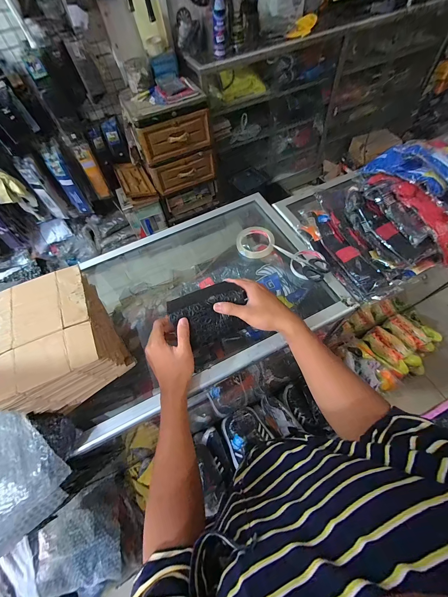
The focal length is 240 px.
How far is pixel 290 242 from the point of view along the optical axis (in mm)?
638

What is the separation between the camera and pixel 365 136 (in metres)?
2.024

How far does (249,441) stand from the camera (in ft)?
3.502

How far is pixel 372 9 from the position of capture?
58.18 inches

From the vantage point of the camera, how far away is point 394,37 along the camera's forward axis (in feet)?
5.199

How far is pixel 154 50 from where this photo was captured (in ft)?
4.164

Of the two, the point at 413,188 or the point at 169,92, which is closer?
the point at 413,188

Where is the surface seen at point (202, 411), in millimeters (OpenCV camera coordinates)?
(-99, 521, 1115)

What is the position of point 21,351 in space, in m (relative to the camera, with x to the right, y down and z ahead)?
(-0.320, 0.083, 0.384)

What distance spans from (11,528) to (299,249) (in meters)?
0.763

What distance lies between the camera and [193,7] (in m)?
1.345

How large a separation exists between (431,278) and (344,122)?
140.0 cm

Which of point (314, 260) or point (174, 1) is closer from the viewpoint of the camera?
point (314, 260)

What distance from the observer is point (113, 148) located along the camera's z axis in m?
1.623

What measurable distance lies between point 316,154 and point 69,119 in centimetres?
184.4

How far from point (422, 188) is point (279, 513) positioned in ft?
2.334

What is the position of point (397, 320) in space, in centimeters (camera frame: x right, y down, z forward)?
(93.3, 11.8, 130.8)

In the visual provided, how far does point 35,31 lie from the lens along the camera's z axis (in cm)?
115.5

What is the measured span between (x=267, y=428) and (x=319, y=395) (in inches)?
32.97

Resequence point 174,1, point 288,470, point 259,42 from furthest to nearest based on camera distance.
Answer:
point 259,42 > point 174,1 > point 288,470

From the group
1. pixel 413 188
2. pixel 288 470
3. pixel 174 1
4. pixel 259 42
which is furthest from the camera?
pixel 259 42

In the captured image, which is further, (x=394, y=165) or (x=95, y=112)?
(x=95, y=112)

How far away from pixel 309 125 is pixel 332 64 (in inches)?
14.04
